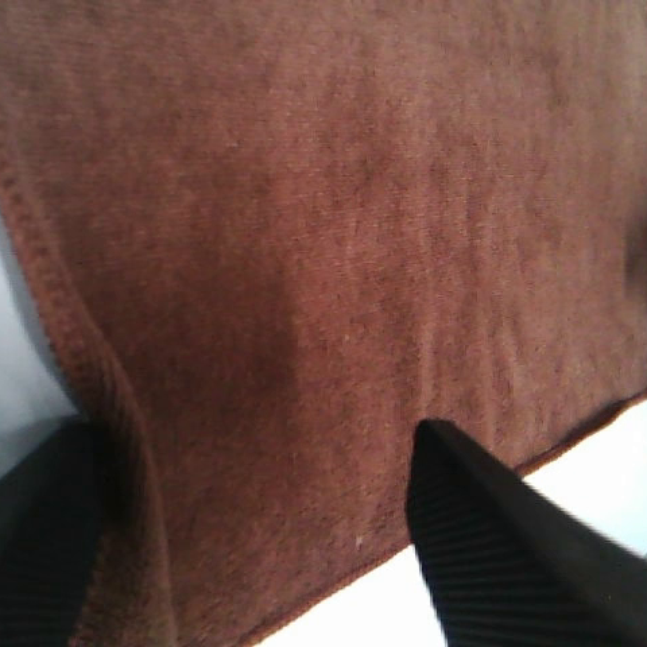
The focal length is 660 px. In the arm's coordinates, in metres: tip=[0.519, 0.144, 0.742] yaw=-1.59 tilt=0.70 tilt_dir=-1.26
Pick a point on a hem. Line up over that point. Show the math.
Hem: pixel (27, 256)
Spot straight below the gripper: (179, 431)
Gap right in the picture ≈ -0.030 m
Gap up in the picture ≈ 0.037 m
Picture right, in the arm's axes = (cos(yaw), sin(yaw)) = (cos(-1.59), sin(-1.59)) = (-0.019, -1.000)
Picture up, in the arm's axes = (-sin(yaw), cos(yaw)) = (1.000, -0.019)
Move = gap right · picture right + gap up · picture up = -0.030 · (-0.019, -1.000) + 0.037 · (1.000, -0.019) = (0.038, 0.029) m
Target = tip + move = (0.519, 0.144) + (0.038, 0.029) = (0.557, 0.173) m
Distance to move = √(0.038² + 0.029²) = 0.048 m
Lined up already (within 0.02 m)? 0.048 ≥ 0.02, so no
